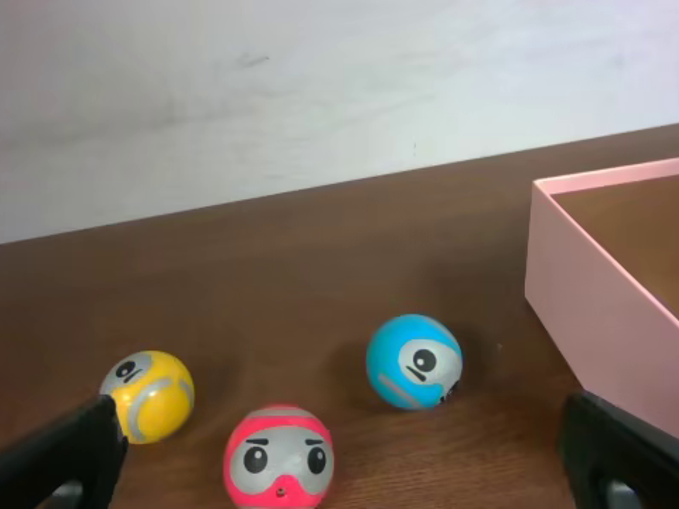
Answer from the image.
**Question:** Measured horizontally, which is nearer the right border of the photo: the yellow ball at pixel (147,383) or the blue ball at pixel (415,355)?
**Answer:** the blue ball

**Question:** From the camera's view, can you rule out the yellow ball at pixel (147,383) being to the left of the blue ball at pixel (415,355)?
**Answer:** no

